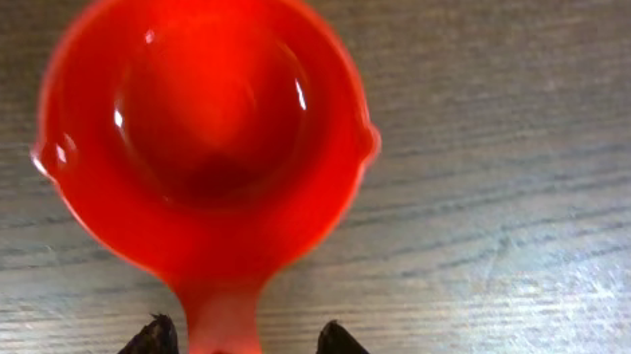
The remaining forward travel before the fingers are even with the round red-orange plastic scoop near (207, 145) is 0.03 metres.
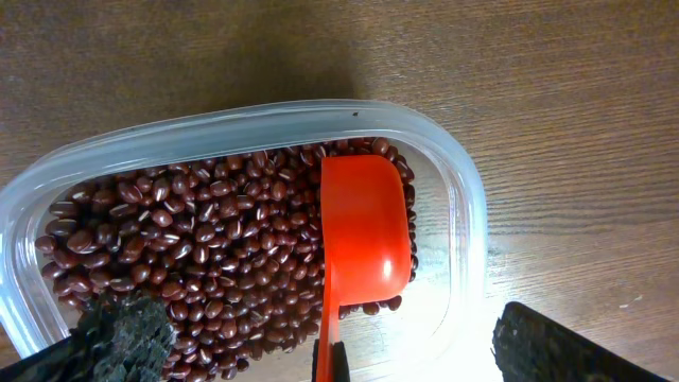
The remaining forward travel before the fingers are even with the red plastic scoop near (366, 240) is 0.03 metres.
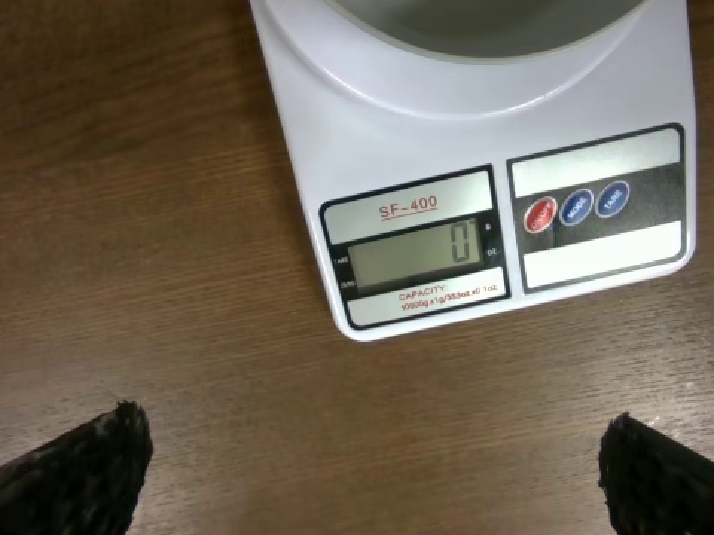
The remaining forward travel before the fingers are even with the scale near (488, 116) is 0.11 metres.
